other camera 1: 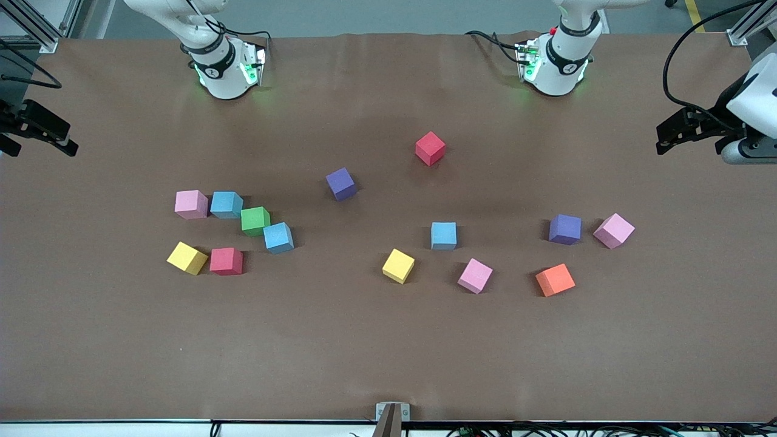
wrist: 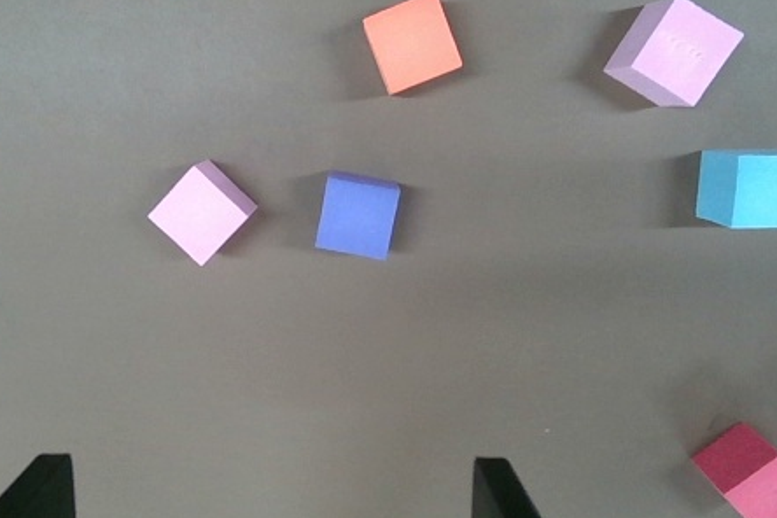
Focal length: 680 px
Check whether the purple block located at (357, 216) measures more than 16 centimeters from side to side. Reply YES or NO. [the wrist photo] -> NO
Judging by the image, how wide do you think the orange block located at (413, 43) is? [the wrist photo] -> 6.4 centimeters
